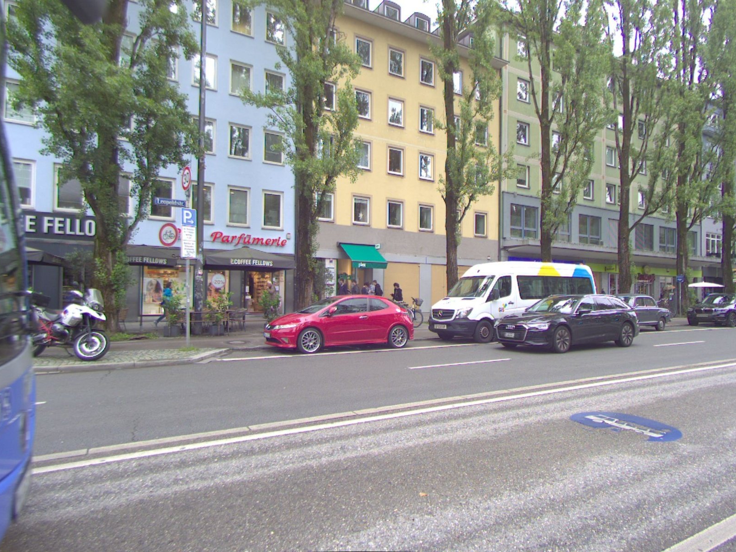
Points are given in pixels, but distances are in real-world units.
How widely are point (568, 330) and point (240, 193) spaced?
16.0 m

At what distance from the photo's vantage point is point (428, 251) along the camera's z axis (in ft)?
89.8

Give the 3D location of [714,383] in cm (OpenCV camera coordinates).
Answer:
(500, 149, 654)

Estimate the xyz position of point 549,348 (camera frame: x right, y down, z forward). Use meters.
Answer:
(4.67, 1.79, 11.65)

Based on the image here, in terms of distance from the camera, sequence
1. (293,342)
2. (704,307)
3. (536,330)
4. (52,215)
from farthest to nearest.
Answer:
(704,307)
(52,215)
(536,330)
(293,342)

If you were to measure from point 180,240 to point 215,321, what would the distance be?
13.9 feet

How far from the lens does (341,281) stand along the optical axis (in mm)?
23726

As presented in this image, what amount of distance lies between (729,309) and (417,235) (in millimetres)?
16120

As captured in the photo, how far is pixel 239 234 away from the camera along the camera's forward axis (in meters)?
21.6

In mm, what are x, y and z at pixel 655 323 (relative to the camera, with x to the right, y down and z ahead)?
(12444, 1964, 19603)

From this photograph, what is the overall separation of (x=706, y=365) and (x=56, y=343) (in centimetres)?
1254

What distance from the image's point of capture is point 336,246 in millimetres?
24278

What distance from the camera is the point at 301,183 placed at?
16957mm

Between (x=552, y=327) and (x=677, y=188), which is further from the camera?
(x=677, y=188)

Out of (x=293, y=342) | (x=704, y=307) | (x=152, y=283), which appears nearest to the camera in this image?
(x=293, y=342)

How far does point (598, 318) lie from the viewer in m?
12.6

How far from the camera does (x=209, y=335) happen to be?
1416 cm

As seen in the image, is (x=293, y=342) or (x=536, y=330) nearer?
(x=293, y=342)

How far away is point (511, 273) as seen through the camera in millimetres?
14824

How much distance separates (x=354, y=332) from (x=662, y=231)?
39404 mm

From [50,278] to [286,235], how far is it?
33.0 feet

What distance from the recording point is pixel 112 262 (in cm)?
1358

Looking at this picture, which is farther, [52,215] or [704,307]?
[704,307]
